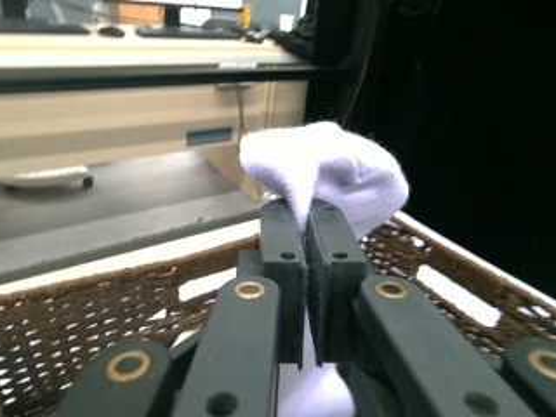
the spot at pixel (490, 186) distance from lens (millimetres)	1311
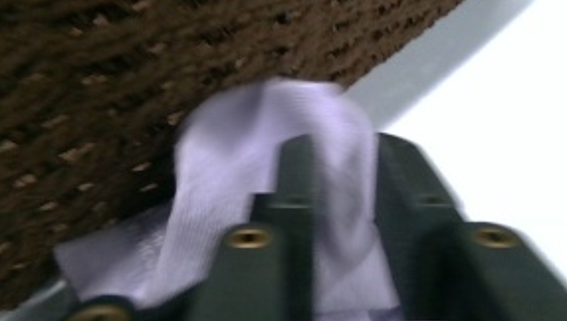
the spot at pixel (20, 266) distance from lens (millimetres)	114
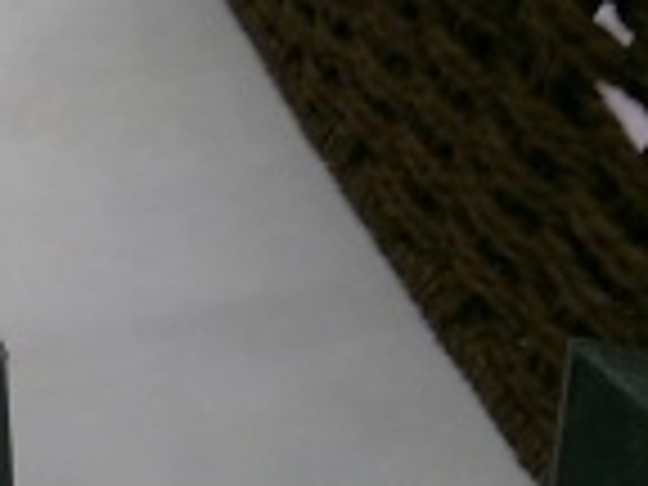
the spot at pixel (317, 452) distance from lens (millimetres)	191
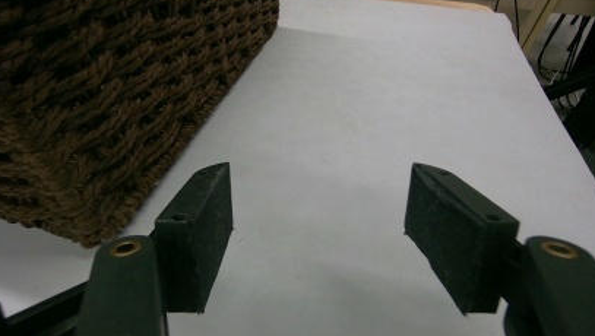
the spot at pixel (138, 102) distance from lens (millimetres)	142
